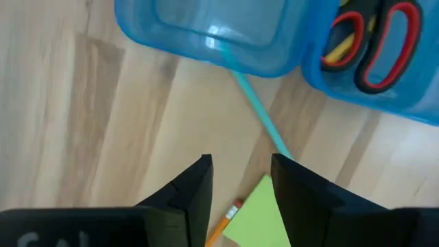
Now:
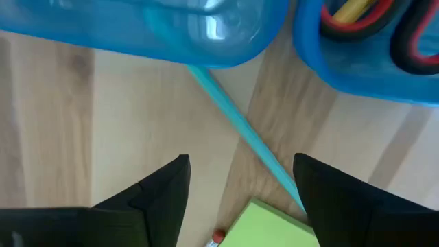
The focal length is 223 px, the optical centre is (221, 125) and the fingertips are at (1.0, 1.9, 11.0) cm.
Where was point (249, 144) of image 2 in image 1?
[268, 131]
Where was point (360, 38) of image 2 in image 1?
[339, 70]
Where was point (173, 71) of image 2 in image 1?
[226, 79]
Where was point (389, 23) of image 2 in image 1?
[354, 64]
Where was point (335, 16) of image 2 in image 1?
[325, 57]
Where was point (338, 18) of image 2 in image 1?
[327, 59]
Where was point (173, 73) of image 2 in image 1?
[226, 81]
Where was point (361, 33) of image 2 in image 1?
[338, 67]
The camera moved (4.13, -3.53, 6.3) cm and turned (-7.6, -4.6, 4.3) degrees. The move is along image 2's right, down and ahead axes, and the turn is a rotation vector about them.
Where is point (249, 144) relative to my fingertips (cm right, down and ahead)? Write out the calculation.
Same point in image 1: (268, 131)
Lens distortion: small
Without the rotation = (268, 131) rotated by (7.6, 4.6, -4.3) degrees = (287, 97)
Shift in y = 97 - 144 = -47 px
Pixels from centre = 97 - 125 = -28 px
Depth = (focal length * move down - pixels from centre * move ahead) / shift = (223 * (-3.53) - (-28) * 6.3) / (-47) = (-787.19 - (-176.4)) / (-47) = -610.79 / (-47) = 13.0 cm
Right of the camera = (x - centre x) * depth / focal length = (249 - 221) * 13.0 / 223 = 1.6 cm
Down from the camera = (y - centre y) * depth / focal length = (144 - 125) * 13.0 / 223 = 1.1 cm
Offset = (right, down, depth) - fingertips = (1.6, 1.1, 13.0) - (1.0, 1.9, 11.0) = (0.6, -0.8, 2.0) cm
Between the fingers? no
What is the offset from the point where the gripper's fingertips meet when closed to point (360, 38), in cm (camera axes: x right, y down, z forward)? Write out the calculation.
Same point in image 1: (339, 70)
Lens distortion: small
Without the rotation = (339, 70) rotated by (7.6, 4.6, -4.3) degrees = (363, 23)
Shift in y = 23 - 38 = -15 px
Pixels from centre = 23 - 125 = -102 px
Depth = (focal length * move down - pixels from centre * move ahead) / shift = (223 * (-3.53) - (-102) * 6.3) / (-15) = (-787.19 - (-642.6)) / (-15) = -144.59 / (-15) = 9.6 cm
Right of the camera = (x - centre x) * depth / focal length = (360 - 221) * 9.6 / 223 = 6.0 cm
Down from the camera = (y - centre y) * depth / focal length = (38 - 125) * 9.6 / 223 = -3.7 cm
Offset = (right, down, depth) - fingertips = (6.0, -3.7, 9.6) - (1.0, 1.9, 11.0) = (5.0, -5.6, -1.4) cm
Between the fingers? no
